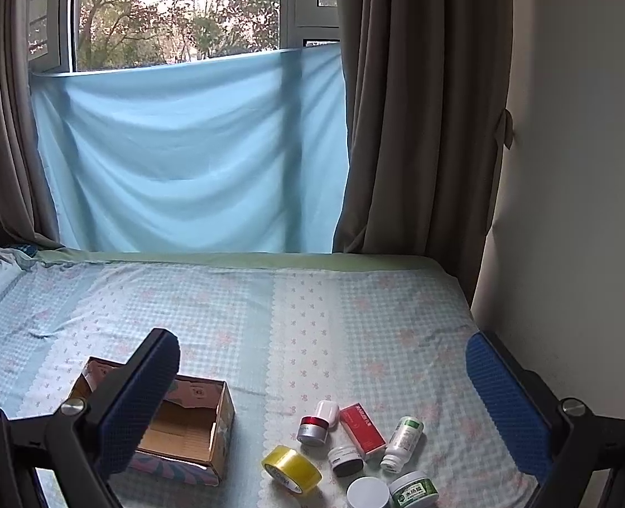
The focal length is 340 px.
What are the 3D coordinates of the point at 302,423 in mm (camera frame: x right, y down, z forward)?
(-19, 312, 574)

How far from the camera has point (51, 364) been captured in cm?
65.6

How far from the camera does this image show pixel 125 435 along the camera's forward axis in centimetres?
7.3

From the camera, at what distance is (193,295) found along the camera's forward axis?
91.2 cm

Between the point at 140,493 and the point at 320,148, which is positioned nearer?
the point at 140,493

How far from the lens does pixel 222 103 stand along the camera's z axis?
1034mm

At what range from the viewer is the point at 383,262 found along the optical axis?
1042 mm

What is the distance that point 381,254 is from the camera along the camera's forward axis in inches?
42.74

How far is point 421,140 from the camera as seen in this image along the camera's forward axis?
2.927ft

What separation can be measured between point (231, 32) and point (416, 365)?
112.4 centimetres

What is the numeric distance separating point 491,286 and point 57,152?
1730mm

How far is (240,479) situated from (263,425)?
0.124m

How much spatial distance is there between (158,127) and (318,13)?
0.672m

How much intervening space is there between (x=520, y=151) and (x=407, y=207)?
0.389m

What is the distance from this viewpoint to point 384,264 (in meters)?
1.026

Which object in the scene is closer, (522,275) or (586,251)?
(586,251)

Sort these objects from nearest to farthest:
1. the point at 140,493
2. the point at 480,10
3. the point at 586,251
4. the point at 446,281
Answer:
the point at 140,493
the point at 586,251
the point at 480,10
the point at 446,281

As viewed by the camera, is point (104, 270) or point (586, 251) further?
point (104, 270)

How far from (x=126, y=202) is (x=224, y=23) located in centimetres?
77.5

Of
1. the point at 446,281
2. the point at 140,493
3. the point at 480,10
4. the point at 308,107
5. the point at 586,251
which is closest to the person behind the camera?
the point at 140,493

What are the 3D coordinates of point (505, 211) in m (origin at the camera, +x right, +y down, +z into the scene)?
(0.574, -0.120, 0.902)

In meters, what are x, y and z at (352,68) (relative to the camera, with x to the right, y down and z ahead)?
(0.109, -0.505, 0.836)

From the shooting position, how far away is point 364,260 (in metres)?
1.049
